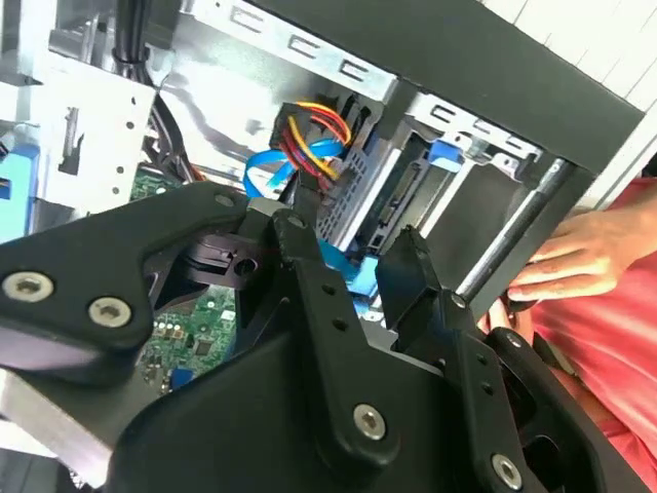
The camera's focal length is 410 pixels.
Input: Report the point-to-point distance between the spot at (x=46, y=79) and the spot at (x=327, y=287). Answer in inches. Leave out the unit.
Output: 5.2
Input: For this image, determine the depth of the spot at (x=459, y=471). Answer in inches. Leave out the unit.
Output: 2.7
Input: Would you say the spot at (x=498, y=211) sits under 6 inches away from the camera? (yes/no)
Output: no
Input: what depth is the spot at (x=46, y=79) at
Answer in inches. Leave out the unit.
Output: 5.7
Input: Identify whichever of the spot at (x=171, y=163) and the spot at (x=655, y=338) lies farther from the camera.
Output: spot at (x=655, y=338)
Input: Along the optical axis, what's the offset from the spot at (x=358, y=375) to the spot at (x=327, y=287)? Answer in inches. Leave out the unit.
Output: 0.8
